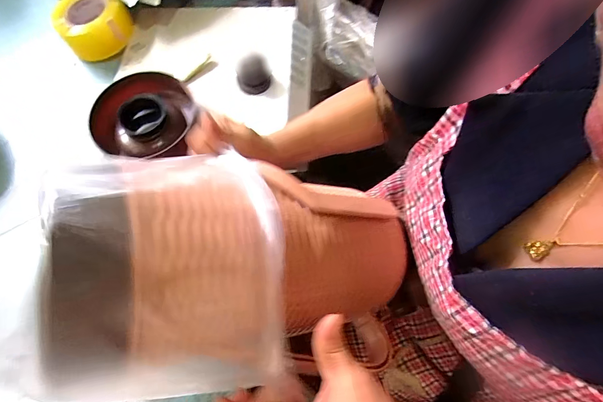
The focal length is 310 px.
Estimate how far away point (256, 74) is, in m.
0.490
